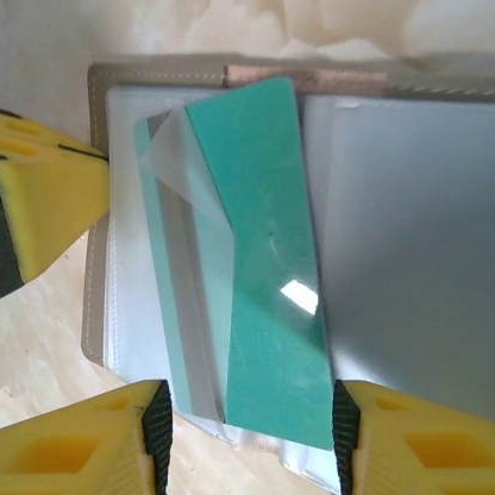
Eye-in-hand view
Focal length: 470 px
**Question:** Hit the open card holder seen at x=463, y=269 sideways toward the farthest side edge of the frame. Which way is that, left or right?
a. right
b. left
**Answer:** b

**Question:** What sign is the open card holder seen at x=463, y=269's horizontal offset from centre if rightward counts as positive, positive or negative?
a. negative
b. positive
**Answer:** b

